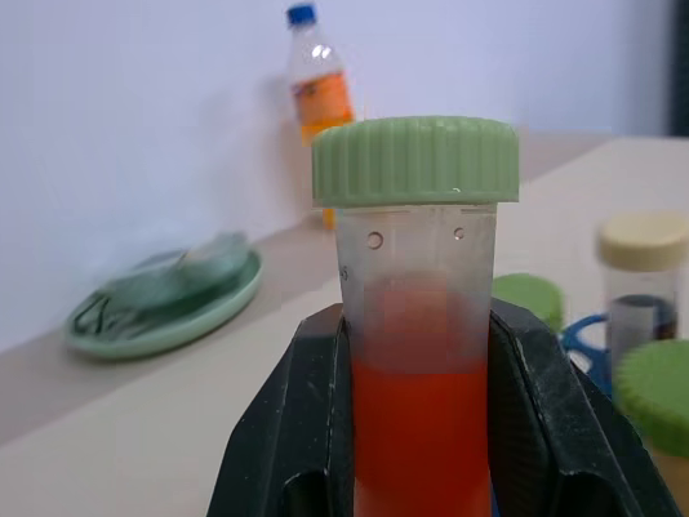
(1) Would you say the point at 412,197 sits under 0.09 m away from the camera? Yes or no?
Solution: yes
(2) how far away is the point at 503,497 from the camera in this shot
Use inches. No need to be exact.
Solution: Somewhere near 3 in.
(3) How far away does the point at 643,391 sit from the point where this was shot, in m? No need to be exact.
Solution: 0.12 m, roughly.
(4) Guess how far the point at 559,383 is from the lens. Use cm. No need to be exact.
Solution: Close to 7 cm.
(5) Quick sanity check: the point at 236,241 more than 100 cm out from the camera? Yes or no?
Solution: no
